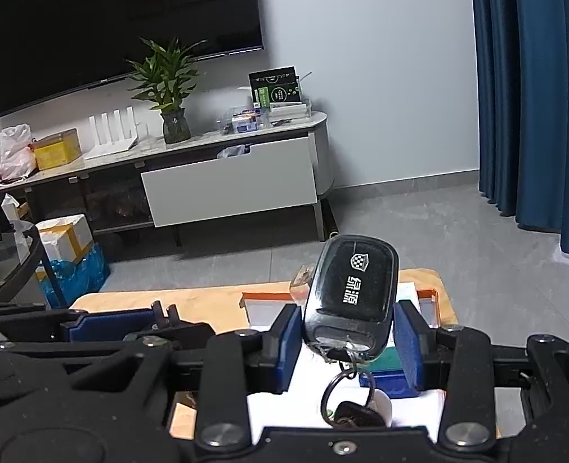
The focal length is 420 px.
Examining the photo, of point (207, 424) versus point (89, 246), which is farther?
point (89, 246)

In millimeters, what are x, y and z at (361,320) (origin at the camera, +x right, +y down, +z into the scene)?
(25, 29, 134)

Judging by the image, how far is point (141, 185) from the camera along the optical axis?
1.568 metres

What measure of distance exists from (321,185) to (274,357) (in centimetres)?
143.0

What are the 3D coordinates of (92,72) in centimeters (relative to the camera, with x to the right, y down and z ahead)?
(-88.0, -68.2, 163.5)

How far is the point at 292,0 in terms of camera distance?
155.3cm

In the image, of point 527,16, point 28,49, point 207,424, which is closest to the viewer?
point 207,424

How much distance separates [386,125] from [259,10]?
74.7cm

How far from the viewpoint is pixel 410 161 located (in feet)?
6.047

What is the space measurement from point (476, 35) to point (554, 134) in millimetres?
571

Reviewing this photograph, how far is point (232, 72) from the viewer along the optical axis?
170.5cm

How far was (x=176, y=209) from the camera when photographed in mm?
1476

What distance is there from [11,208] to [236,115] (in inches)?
39.90

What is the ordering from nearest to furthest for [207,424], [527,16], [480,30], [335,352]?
1. [207,424]
2. [335,352]
3. [527,16]
4. [480,30]

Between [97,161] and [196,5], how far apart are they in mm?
744

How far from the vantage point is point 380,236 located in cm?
156.7

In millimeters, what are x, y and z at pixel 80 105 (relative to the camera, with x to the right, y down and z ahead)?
(-971, -566, 1729)

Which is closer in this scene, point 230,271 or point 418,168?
point 230,271

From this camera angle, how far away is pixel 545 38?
1.063 metres

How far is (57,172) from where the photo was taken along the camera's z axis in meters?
1.546

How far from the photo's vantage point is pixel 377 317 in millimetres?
135

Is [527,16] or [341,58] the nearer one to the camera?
[527,16]

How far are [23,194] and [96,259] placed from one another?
46.4 centimetres
